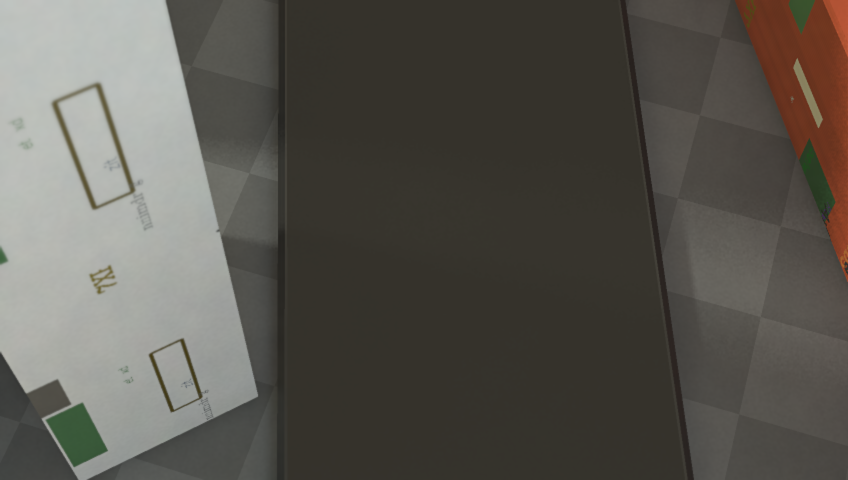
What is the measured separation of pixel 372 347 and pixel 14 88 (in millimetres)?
118

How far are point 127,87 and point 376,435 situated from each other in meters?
0.106

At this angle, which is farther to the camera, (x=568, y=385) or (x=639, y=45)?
(x=639, y=45)

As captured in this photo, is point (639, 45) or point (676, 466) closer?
point (676, 466)

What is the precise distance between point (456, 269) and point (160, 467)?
0.068 metres

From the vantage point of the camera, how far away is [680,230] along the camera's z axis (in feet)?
0.961

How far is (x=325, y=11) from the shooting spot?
1.012 feet

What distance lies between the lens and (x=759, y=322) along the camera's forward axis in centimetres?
28.3

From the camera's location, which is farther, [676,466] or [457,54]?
[457,54]

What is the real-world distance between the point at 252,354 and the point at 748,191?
10.9 centimetres

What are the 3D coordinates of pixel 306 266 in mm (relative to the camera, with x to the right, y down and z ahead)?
(-23, 5, 279)

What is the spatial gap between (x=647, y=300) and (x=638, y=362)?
1.3cm

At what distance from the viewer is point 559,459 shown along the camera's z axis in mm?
260

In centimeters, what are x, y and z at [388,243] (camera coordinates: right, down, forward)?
(-0.7, 0.1, 28.1)

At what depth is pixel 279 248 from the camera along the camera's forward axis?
0.925 feet

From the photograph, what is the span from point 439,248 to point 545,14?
2.46 inches

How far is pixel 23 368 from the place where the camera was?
8.65 inches

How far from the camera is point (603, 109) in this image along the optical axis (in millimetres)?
297

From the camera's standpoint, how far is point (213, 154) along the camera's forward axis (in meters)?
0.300

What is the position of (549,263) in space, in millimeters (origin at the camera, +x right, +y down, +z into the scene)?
(25, 5, 280)

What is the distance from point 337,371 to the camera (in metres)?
0.268
